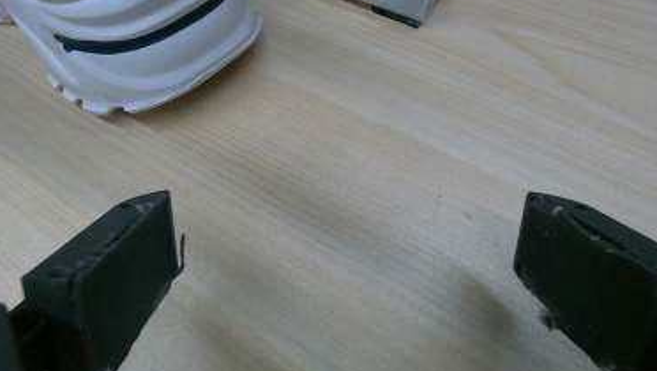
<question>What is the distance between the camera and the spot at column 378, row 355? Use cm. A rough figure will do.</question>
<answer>Approx. 10 centimetres.</answer>
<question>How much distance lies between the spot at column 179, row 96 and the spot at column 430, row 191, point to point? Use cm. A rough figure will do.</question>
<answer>Approx. 10 centimetres.</answer>
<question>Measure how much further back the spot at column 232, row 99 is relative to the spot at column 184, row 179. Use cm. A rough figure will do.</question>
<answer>Approx. 2 centimetres.</answer>
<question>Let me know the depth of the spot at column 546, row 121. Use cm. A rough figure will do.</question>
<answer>Approx. 14 centimetres.</answer>
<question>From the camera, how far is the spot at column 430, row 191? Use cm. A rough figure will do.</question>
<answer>Approx. 13 centimetres.</answer>
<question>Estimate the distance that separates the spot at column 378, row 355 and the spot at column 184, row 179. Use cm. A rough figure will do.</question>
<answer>Approx. 8 centimetres.</answer>
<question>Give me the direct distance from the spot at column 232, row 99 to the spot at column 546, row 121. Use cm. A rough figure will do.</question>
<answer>Approx. 12 centimetres.</answer>
